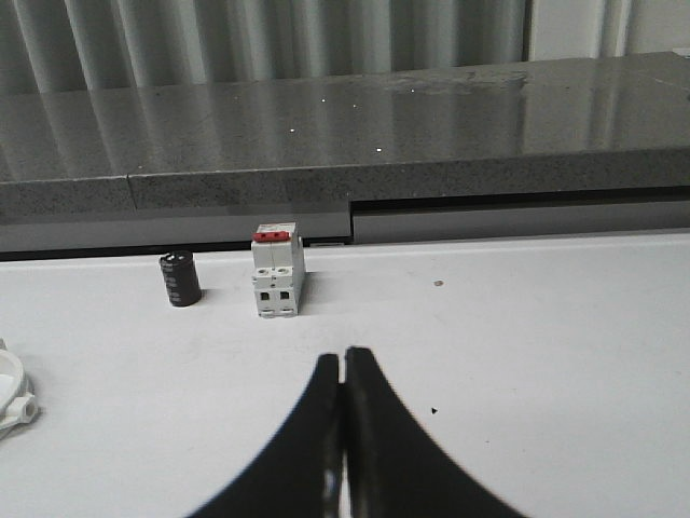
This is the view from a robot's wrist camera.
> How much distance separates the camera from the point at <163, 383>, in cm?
approx. 41 cm
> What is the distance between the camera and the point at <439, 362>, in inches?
approx. 16 in
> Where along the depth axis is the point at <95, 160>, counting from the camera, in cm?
approx. 62 cm
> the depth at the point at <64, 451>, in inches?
approx. 14 in
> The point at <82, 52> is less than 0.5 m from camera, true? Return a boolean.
false
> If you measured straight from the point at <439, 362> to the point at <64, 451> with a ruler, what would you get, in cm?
approx. 27 cm
